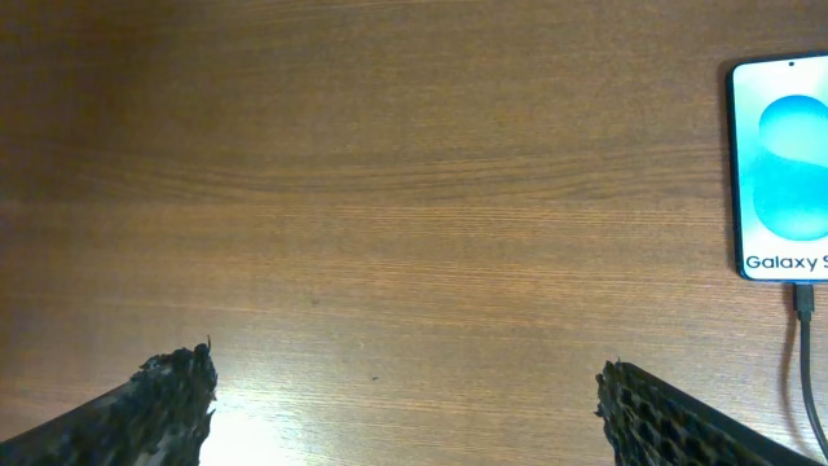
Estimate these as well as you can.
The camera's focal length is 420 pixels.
Query: Aligning with the phone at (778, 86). Lateral correction? Vertical correction (centimeters)? Roughly is fine.
Result: right 26 centimetres, up 4 centimetres
Query: Along the gripper's axis, how far is the phone ahead of the jaws (centimeters)? Roughly is fine.
Result: about 24 centimetres
